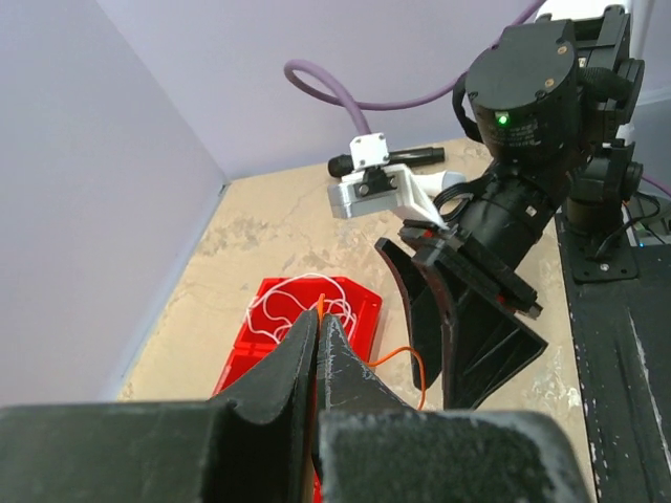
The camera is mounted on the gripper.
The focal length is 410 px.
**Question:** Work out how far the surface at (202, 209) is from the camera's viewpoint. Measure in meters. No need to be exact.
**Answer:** 0.98 meters.

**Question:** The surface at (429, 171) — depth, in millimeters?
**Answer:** 772 millimeters.

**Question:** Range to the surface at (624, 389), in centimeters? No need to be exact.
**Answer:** 43 centimeters.

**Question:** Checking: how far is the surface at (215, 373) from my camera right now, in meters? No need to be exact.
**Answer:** 0.65 meters.

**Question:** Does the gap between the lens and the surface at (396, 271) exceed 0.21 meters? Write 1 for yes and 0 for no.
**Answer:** 1

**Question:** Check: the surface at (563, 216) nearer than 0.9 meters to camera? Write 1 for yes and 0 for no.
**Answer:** 1

